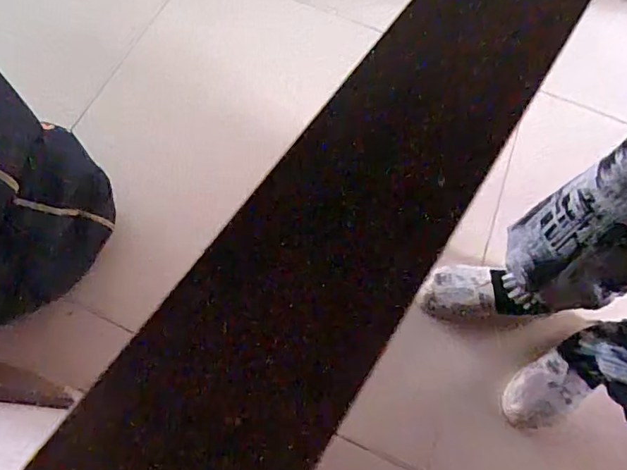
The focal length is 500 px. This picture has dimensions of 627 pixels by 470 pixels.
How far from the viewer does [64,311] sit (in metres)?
0.81

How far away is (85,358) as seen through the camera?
2.716 feet

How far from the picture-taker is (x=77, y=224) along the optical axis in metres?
0.69

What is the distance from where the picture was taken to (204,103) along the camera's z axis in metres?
1.28

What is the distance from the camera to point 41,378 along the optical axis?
780 millimetres
